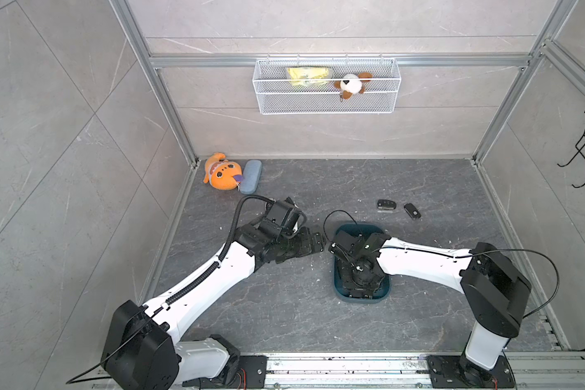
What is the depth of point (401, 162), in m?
1.222
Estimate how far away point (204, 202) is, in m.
1.105
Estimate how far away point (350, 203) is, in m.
1.092
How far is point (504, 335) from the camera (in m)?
0.484
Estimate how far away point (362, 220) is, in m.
1.044
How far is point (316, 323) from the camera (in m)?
0.831
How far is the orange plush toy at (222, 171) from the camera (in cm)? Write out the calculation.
Physical size ≈ 12.4 cm
Opposite edges: (205, 168), (238, 174)
Apparent size = sqrt((238 - 205)^2 + (174 - 168)^2) = 34 px
Focal length ≈ 300 px
Distance = focal length * physical size / apparent size = 300 * 12.4 / 34 = 109.4 cm
